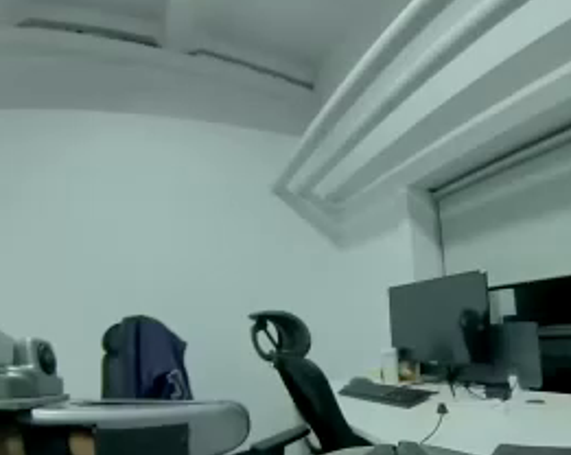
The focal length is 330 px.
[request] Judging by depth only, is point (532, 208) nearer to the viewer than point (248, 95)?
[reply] yes
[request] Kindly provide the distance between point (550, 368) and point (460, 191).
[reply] 98.8 centimetres
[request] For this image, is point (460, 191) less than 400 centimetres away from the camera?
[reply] yes
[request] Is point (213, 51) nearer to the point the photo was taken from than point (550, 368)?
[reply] no
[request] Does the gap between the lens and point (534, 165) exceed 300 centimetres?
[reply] no
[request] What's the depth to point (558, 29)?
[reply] 78.6 centimetres
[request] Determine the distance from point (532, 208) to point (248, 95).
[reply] 210.0 centimetres
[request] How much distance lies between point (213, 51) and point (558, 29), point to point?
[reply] 240.3 centimetres
